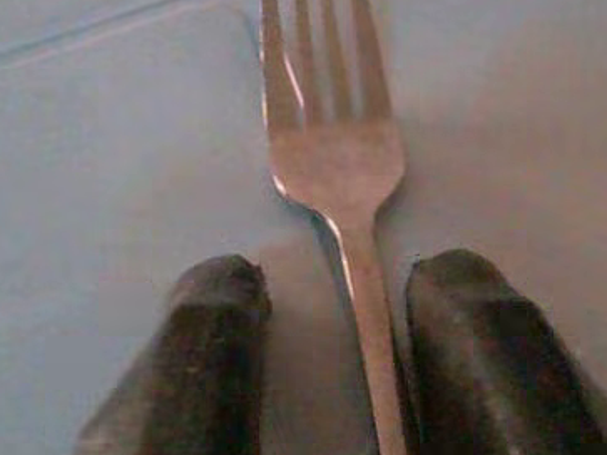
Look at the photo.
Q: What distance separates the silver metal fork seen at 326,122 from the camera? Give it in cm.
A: The camera is 12.1 centimeters from the silver metal fork seen at 326,122.
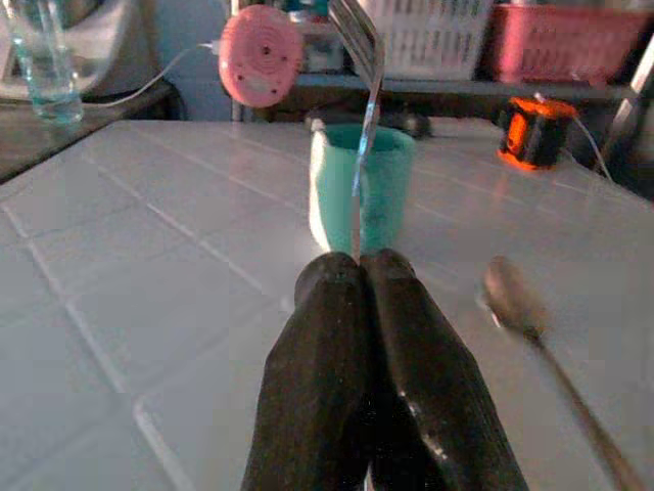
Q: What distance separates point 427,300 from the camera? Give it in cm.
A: The camera is 7.5 centimeters from point 427,300.
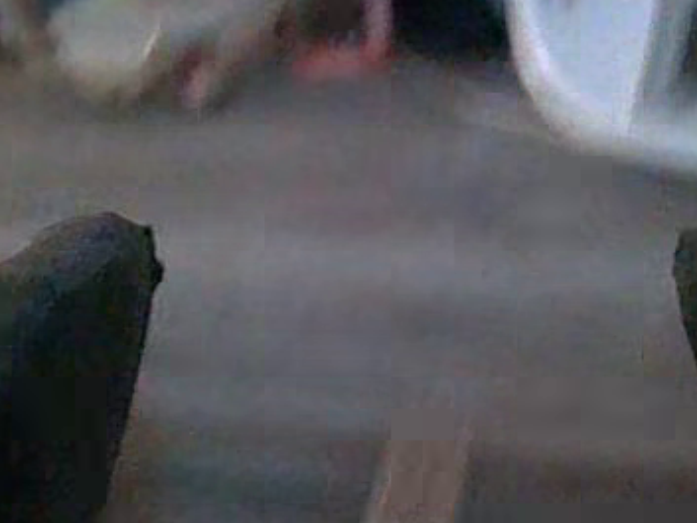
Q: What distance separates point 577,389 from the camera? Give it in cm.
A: The camera is 26.3 centimeters from point 577,389.
